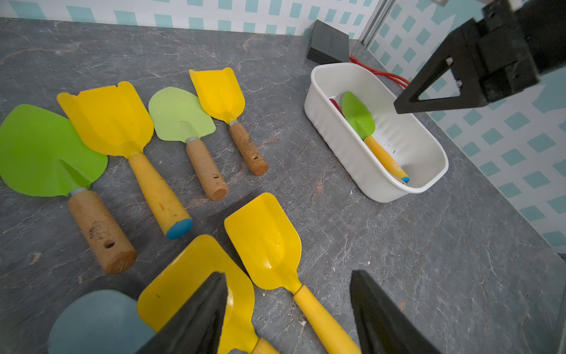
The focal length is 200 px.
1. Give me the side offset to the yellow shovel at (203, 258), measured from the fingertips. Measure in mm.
76mm left
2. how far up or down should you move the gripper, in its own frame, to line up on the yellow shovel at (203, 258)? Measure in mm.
63mm down
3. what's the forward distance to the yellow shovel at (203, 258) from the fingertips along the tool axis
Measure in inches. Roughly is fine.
3in
